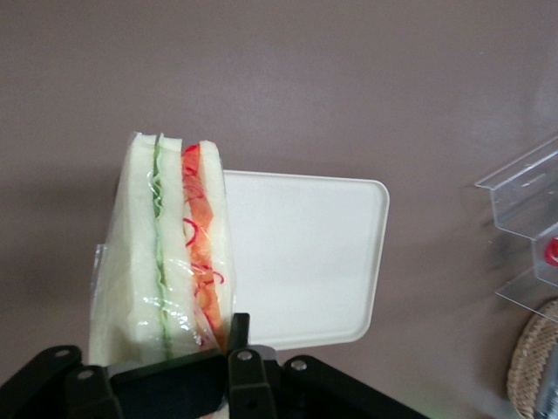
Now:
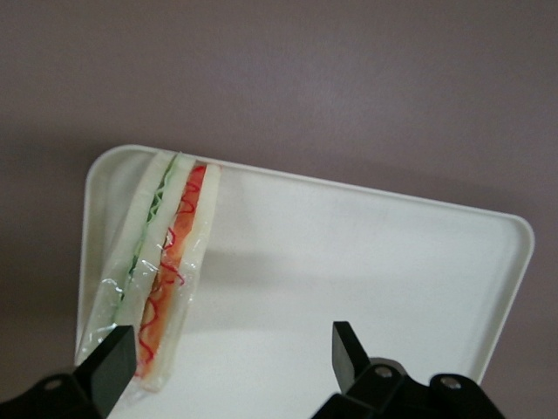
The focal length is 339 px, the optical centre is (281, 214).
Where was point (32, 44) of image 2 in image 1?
[77, 111]
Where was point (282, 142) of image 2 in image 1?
[231, 152]
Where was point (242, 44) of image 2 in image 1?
[201, 98]
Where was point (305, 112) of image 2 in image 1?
[242, 133]
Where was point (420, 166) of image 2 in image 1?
[315, 157]
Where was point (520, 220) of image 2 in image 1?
[379, 183]
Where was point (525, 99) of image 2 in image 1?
[368, 113]
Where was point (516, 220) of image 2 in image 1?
[377, 183]
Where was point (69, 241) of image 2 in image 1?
[105, 227]
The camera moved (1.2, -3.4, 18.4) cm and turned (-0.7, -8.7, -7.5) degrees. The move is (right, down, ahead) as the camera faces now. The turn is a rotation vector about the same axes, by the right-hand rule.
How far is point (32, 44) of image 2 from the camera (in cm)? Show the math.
Match in image 1: (77, 111)
Lens distortion: small
Without the rotation = (77, 111) rotated by (0.7, 8.7, 7.5) degrees = (155, 93)
Shift in x = 155 − 32 = 123 px
Pixels from centre = 155 − 281 = -126 px
Depth = (focal length × move right − pixels from centre × move ahead) / shift = (339 × 1.2 − (-126) × 18.4) / 123 = (406.8 − (-2318.4)) / 123 = 2725.2 / 123 = 22.2 cm
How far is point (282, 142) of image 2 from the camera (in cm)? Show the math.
Match in image 1: (231, 152)
Lens distortion: small
Without the rotation = (231, 152) rotated by (0.7, 8.7, 7.5) degrees = (291, 146)
Shift in x = 291 − 282 = 9 px, too small to triangulate
Estimated depth ≈ 26.7 cm
